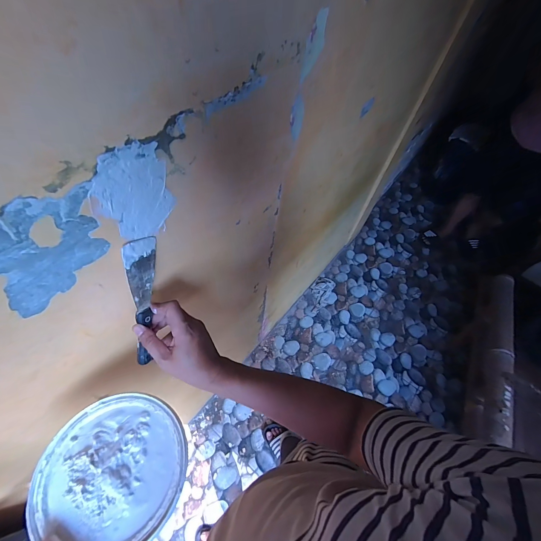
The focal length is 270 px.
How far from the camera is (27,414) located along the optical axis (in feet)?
1.316

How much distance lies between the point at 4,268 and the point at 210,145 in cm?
24.8

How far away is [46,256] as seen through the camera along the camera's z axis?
0.886 ft

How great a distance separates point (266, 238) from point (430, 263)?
5.614 ft

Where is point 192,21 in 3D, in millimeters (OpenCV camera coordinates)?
(-69, -219, 242)

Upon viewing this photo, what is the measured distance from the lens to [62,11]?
17.7cm

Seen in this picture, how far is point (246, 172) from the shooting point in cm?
43.9

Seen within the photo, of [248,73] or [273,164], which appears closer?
[248,73]

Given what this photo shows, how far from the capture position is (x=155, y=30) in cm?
22.3

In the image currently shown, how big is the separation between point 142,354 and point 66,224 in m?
0.232

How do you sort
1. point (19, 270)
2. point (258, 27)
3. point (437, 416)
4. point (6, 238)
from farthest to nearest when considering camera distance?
point (437, 416) > point (258, 27) > point (19, 270) > point (6, 238)

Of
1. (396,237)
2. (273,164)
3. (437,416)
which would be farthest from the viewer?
(396,237)

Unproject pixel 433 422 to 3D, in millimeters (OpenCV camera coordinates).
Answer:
(833, 779, 1405)

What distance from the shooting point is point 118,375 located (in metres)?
1.214

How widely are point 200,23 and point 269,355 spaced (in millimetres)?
1424

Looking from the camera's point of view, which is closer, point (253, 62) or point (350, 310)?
point (253, 62)

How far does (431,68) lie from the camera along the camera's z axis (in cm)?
105.5

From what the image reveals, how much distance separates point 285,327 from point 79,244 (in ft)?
4.518

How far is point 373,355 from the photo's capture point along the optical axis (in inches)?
60.77

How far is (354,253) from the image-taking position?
1.957 meters

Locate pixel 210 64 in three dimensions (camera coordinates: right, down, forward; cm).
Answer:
(-6.1, -20.9, 27.9)

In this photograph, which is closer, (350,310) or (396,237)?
(350,310)

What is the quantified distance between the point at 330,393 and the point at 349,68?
58.4 cm
